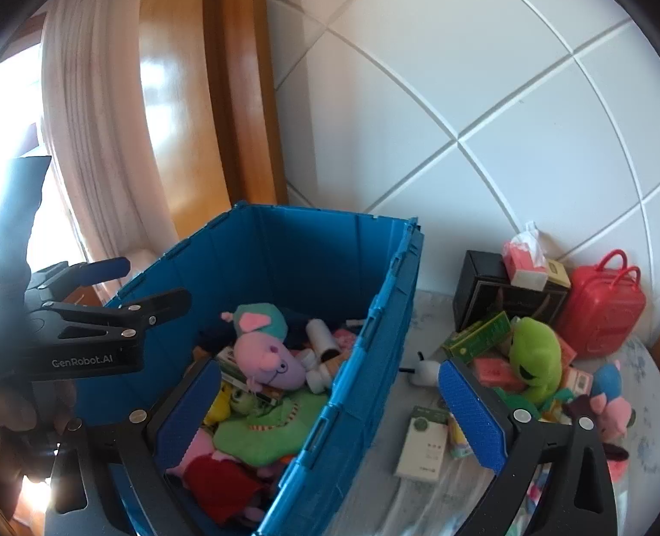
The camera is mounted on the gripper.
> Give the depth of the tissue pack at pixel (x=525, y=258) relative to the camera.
0.466 m or so.
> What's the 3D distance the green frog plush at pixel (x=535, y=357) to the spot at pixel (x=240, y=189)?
Just about 0.802 m.
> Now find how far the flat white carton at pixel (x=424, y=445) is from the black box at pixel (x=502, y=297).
About 0.375 m, straight-line.
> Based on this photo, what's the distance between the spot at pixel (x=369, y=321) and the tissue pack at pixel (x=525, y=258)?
It's about 0.441 m.
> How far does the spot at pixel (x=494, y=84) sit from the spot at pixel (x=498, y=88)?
Roughly 0.013 m in a straight line.
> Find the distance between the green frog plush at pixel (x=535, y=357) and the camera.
I'd estimate 0.346 m.
